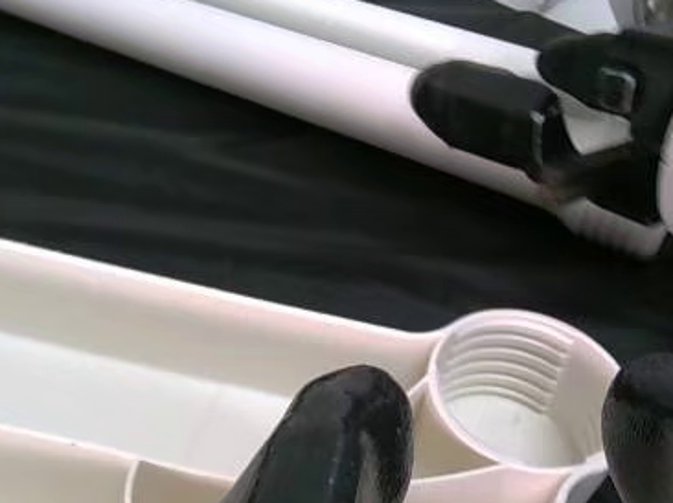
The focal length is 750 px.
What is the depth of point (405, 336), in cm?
20.5
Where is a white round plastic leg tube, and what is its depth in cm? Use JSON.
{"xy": [355, 94], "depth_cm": 29.0}
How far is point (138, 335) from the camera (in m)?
0.20
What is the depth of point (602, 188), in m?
0.23
